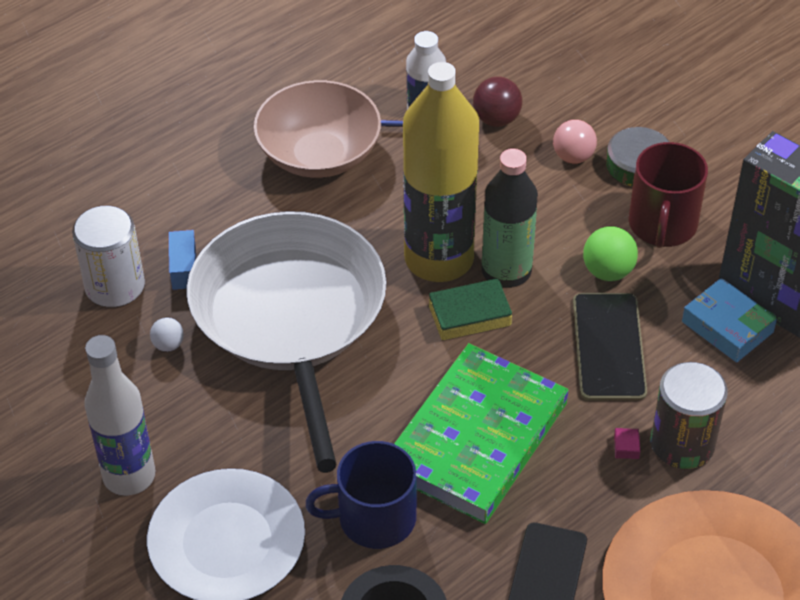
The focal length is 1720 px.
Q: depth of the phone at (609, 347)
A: The phone at (609, 347) sits about 2.05 metres away.
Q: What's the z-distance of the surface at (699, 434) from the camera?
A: It's 1.89 metres away.
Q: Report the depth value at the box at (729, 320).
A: About 2.05 metres.
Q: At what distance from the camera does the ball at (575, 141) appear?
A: I'd say 2.22 metres.
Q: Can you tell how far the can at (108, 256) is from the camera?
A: That's 2.04 metres.
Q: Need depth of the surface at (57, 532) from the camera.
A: 1.90 metres, roughly.
